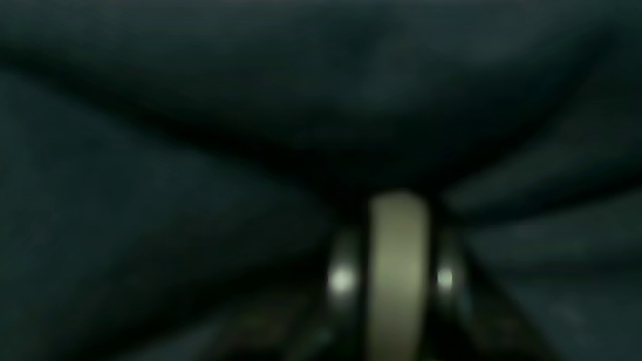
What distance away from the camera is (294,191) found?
0.11 meters

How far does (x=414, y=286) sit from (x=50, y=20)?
0.07 meters

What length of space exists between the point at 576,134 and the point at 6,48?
0.10 meters

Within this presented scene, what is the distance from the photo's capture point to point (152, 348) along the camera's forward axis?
10.9cm

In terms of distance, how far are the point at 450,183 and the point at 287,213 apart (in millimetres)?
29

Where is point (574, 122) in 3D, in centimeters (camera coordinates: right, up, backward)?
(4.3, 1.0, -10.8)

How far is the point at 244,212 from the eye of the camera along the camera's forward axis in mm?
111

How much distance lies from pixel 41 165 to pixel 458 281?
0.07 m

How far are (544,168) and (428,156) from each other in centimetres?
2.0

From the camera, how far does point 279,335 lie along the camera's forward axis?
0.279 feet

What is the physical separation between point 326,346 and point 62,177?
0.05m

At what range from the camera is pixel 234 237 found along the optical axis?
0.11 meters

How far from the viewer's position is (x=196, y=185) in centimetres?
11.1

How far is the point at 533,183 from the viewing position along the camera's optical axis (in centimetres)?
10.9

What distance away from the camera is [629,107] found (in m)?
0.11

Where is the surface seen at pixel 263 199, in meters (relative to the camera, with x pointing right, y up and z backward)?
(-0.010, -0.004, -0.111)

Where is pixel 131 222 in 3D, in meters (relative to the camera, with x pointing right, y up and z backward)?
(-0.031, -0.007, -0.110)

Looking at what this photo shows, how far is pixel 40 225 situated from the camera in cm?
11.0
